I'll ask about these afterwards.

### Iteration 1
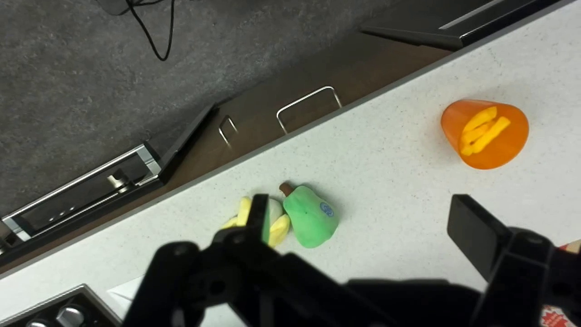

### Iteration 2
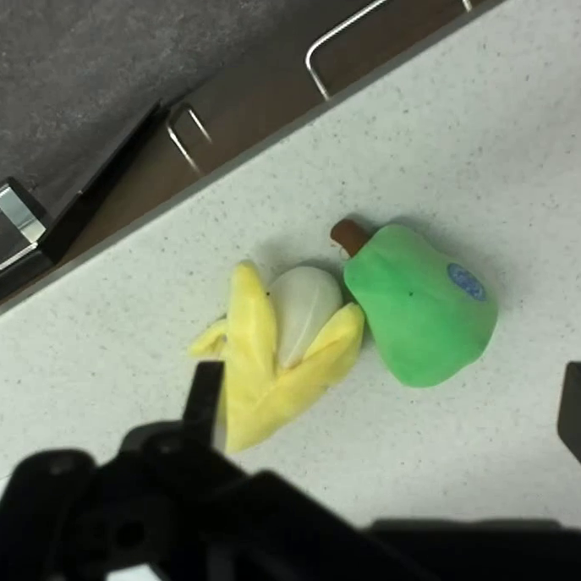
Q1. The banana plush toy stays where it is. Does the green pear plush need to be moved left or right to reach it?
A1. Left

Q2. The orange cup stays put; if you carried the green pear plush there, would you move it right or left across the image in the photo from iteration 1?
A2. Right

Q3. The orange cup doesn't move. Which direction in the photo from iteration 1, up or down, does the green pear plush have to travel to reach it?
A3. Up

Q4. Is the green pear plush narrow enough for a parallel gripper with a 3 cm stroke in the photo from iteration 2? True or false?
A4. False

